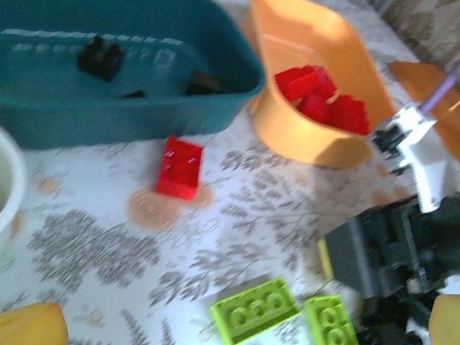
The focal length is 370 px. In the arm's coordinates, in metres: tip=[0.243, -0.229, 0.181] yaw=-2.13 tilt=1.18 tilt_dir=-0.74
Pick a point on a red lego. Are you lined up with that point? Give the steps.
Red lego: pixel (182, 162)
Where the gripper would land if lowered straight down: below the image
Offset right in the image ≈ 0.004 m
Offset up in the image ≈ 0.172 m
Image right, in the arm's axes = (cos(yaw), sin(yaw)) = (cos(-2.13), sin(-2.13)) = (-0.531, -0.848)
Image up, in the arm's axes = (-sin(yaw), cos(yaw)) = (0.848, -0.531)
Move = offset right × image right + offset up × image up = 0.004 × (-0.531, -0.848) + 0.172 × (0.848, -0.531) = (0.144, -0.095) m
New position = tip + move = (0.243, -0.229) + (0.144, -0.095) = (0.387, -0.324) m
Distance to move = √(0.144² + (-0.095)²) = 0.173 m
Lined up (within 0.02 m)? 0.173 ≥ 0.02, so no
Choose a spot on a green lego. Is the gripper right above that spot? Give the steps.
Green lego: pixel (265, 305)
Where the gripper would land if lowered straight down: below the image
Offset right in the image ≈ 0.084 m
Offset up in the image ≈ 0.070 m
Image right, in the arm's axes = (cos(yaw), sin(yaw)) = (cos(-2.13), sin(-2.13)) = (-0.531, -0.848)
Image up, in the arm's axes = (-sin(yaw), cos(yaw)) = (0.848, -0.531)
Move = offset right × image right + offset up × image up = 0.084 × (-0.531, -0.848) + 0.070 × (0.848, -0.531) = (0.015, -0.108) m
New position = tip + move = (0.243, -0.229) + (0.015, -0.108) = (0.258, -0.337) m
Distance to move = √(0.015² + (-0.108)²) = 0.109 m
Lined up (within 0.02 m)? 0.109 ≥ 0.02, so no
